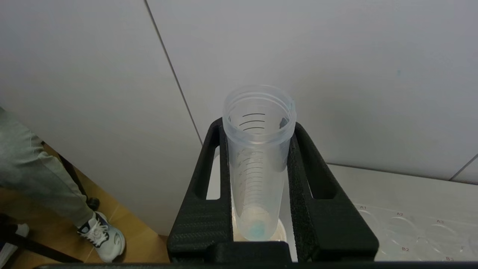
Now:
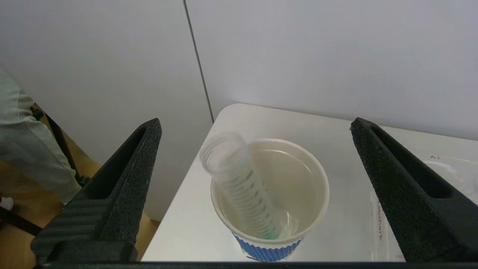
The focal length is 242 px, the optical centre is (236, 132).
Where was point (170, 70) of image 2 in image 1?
[171, 127]
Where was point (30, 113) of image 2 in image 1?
[43, 149]
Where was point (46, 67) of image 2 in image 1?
[65, 124]
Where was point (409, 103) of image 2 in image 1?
[359, 150]
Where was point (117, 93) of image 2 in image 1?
[126, 142]
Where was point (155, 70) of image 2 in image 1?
[159, 127]
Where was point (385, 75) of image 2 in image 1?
[337, 133]
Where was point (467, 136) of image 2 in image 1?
[407, 171]
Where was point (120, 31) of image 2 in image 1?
[129, 102]
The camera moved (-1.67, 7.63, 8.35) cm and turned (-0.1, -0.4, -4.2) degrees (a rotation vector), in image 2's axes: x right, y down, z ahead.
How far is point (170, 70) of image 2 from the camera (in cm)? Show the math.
In image 1: (171, 127)
Lens distortion: small
Without the rotation = (171, 127) rotated by (0.1, 0.4, 4.2) degrees = (173, 122)
Parallax in y = 122 - 70 = 52 px
Pixels from centre = 122 - 132 = -10 px
Depth = (focal length · move down - pixels from centre · move ahead) / parallax = (242 · 7.63 - (-10) · 8.35) / 52 = (1846.46 - (-83.5)) / 52 = 1929.96 / 52 = 37.1 cm
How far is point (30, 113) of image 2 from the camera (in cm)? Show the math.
In image 1: (43, 149)
Lens distortion: small
Without the rotation = (43, 149) rotated by (0.1, 0.4, 4.2) degrees = (45, 134)
Parallax in y = 134 - 113 = 21 px
Pixels from centre = 134 - 132 = 2 px
Depth = (focal length · move down - pixels from centre · move ahead) / parallax = (242 · 7.63 - 2 · 8.35) / 21 = (1846.46 - 16.7) / 21 = 1829.76 / 21 = 87.1 cm
